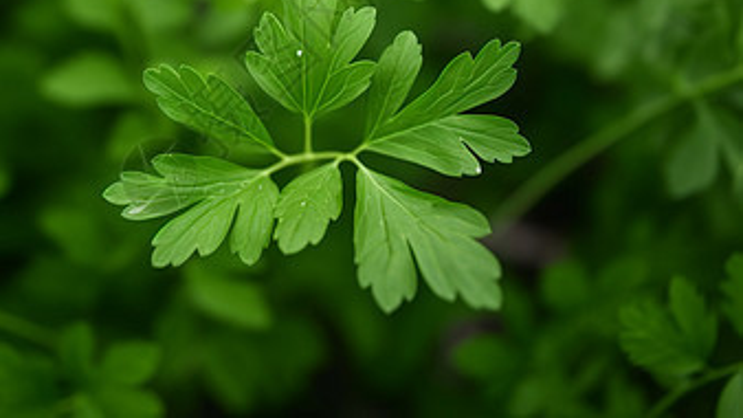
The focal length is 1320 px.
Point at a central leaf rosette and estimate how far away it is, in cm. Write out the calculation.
Location: (317, 194)
Endpoints: (124, 172), (528, 150)
Apparent span = √((528 − 124)² + (172 − 150)²) = 405 px
Actual span ≈ 6.9 cm
Depth = focal length × actual span / apparent span = 1320 × 6.9 / 405 = 22.5 cm
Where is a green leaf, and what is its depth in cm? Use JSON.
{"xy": [311, 42], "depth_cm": 22.7}
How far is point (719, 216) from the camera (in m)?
0.303
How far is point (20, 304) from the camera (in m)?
0.327
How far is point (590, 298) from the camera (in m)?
0.286
